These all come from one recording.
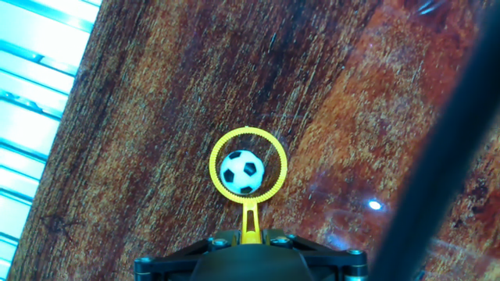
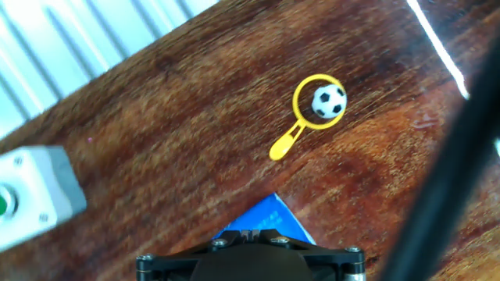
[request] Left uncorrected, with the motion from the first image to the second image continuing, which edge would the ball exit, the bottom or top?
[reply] Top
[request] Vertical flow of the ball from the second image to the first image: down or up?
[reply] Down
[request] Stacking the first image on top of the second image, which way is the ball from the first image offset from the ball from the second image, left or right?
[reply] Left
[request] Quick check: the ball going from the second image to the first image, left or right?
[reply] Left
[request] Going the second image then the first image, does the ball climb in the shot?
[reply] No
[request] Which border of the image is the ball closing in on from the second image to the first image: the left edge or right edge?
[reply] Left edge
